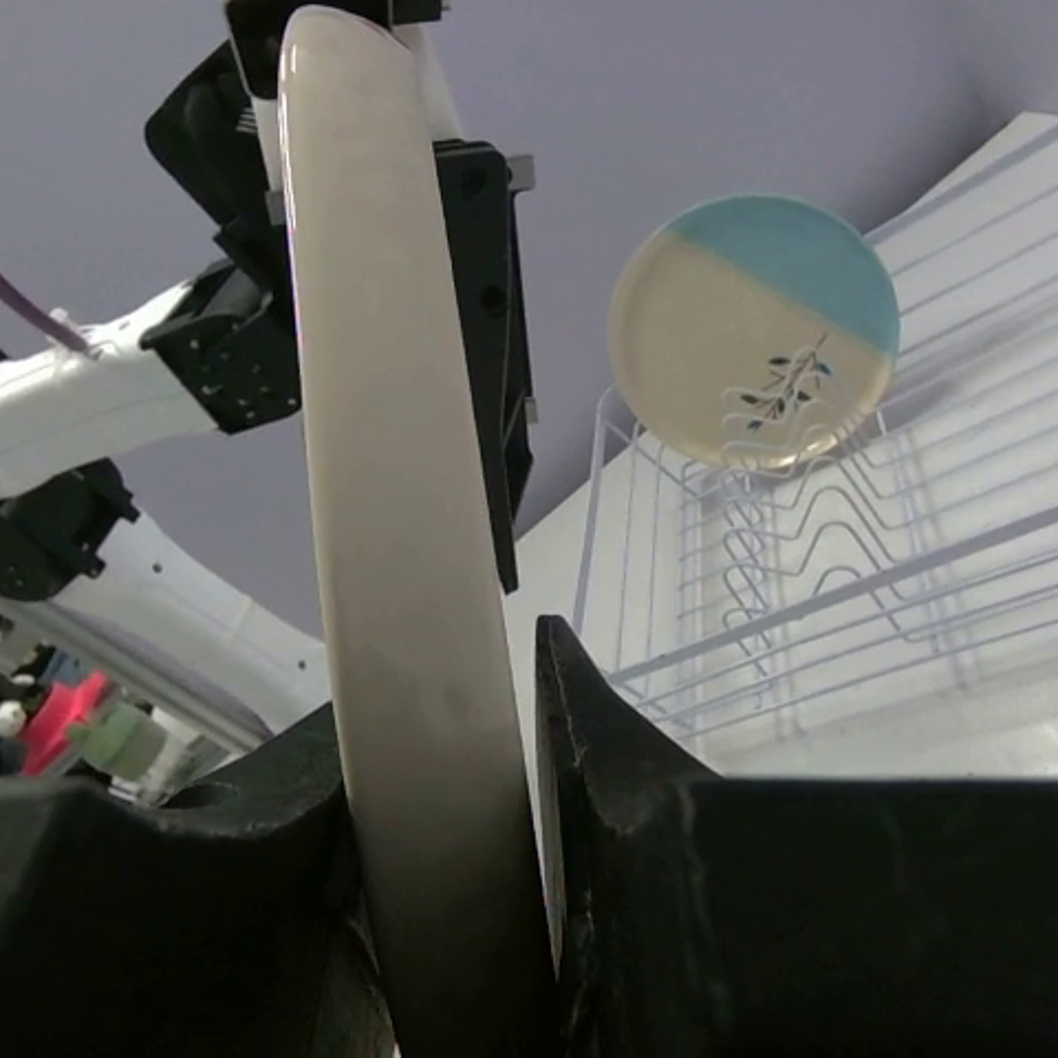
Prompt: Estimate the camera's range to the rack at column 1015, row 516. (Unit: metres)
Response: 0.51 metres

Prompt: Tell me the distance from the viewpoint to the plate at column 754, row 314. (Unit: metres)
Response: 0.62 metres

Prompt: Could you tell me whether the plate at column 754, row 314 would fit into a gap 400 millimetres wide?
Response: yep

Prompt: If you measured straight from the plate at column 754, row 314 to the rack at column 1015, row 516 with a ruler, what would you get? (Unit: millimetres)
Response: 221 millimetres

